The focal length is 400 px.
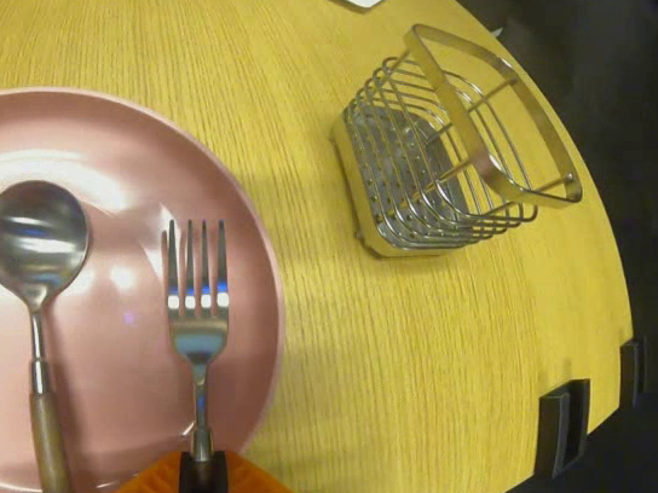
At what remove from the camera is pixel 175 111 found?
0.646 feet

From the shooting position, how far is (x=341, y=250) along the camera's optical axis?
205 millimetres

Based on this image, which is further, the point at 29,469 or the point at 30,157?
the point at 30,157

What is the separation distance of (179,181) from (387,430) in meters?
0.17

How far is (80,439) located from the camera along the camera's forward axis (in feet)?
0.38

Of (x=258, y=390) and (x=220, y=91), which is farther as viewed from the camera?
(x=220, y=91)

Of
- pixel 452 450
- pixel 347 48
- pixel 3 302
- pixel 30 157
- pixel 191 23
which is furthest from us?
pixel 347 48

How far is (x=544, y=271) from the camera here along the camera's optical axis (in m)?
0.28

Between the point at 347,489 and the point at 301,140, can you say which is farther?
the point at 301,140

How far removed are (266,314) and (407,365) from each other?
0.298 feet

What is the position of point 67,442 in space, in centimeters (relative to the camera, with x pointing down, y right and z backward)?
(8.9, -9.9, -11.2)

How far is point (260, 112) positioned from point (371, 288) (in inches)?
5.06

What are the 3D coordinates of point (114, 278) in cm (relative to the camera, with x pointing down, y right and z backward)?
(1.4, -8.8, -14.6)

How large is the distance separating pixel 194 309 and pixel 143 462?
0.247 feet

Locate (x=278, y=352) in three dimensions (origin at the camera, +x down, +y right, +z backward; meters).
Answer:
(0.046, -0.018, -0.145)

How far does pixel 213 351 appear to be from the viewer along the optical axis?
0.436 ft

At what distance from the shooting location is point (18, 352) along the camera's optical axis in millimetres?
118

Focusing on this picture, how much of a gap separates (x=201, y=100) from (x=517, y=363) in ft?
0.88

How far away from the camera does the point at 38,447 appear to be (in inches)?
3.75

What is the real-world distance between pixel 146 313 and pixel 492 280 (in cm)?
21.1

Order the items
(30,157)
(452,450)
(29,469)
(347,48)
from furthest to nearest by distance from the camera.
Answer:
(347,48) → (452,450) → (30,157) → (29,469)

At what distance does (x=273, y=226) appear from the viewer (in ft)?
0.64

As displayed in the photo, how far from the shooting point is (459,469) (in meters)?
0.19
